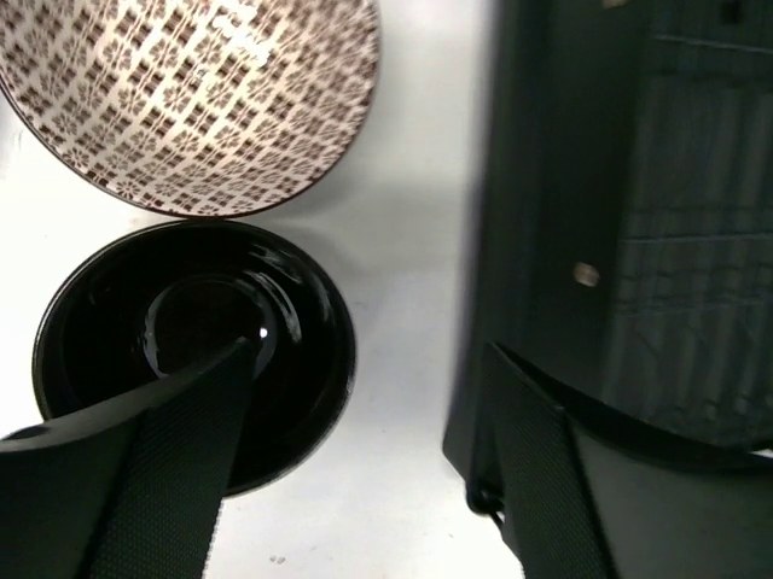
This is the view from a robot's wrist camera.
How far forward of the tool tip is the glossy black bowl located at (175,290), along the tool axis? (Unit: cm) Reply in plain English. The glossy black bowl located at (175,290) lies ahead of the gripper tips, along the gripper axis, by 5.0 centimetres.
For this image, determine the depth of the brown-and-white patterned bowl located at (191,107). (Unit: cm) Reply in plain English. The photo places the brown-and-white patterned bowl located at (191,107) at a depth of 19.5 centimetres.
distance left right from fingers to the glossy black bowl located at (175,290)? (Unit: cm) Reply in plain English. Centering the tool tip on the glossy black bowl located at (175,290) calls for a sideways translation of 8.6 centimetres left.
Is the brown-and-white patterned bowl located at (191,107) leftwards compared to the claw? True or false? True
